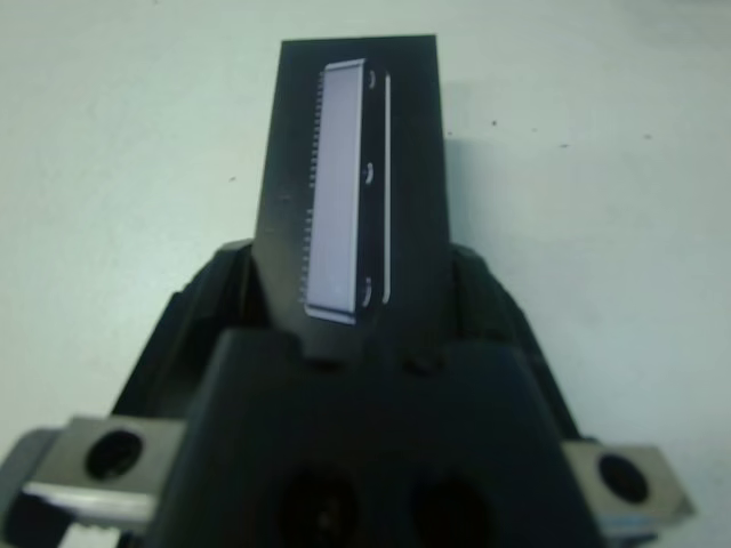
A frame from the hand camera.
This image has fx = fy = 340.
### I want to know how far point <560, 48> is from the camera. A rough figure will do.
Somewhere near 160 mm.

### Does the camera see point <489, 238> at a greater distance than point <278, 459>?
yes

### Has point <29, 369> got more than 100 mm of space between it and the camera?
yes

